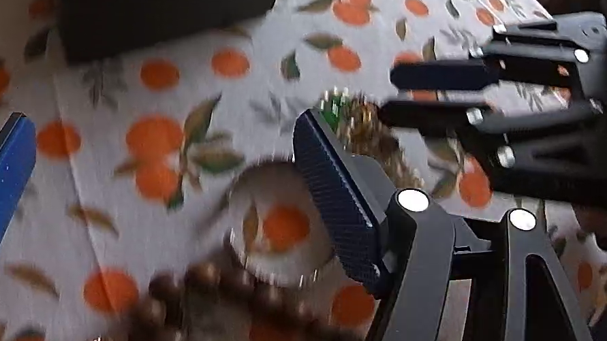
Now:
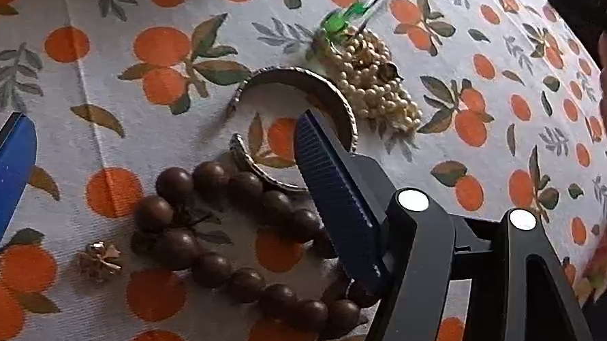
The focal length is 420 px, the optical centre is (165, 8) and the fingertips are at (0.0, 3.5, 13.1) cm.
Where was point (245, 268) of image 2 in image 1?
out of view
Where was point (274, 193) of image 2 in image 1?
[265, 291]
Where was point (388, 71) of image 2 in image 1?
[389, 144]
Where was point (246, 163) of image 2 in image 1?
[239, 261]
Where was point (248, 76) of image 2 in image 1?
[243, 166]
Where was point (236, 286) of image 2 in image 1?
out of view
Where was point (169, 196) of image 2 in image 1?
[162, 297]
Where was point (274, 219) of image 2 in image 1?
[265, 313]
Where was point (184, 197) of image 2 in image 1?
[178, 296]
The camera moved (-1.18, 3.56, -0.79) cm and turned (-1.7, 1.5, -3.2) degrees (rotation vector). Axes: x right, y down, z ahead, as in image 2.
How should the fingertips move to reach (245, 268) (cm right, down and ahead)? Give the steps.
Same point in image 1: out of view, so can't triangulate
Depth ≈ 12.4 cm
Right of the camera ≈ 2.8 cm
Down from the camera ≈ 9.1 cm
Offset = (right, down, depth) − fingertips = (2.8, 9.1, 12.4) − (0.0, 3.5, 13.1) = (2.8, 5.6, -0.7) cm
Between the fingers? no
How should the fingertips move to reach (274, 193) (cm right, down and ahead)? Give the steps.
Same point in image 1: (265, 291)
Lens distortion: too large to triangulate
Depth ≈ 14.2 cm
Right of the camera ≈ 4.0 cm
Down from the camera ≈ 6.9 cm
Offset = (right, down, depth) − fingertips = (4.0, 6.9, 14.2) − (0.0, 3.5, 13.1) = (4.0, 3.4, 1.1) cm
Between the fingers? no
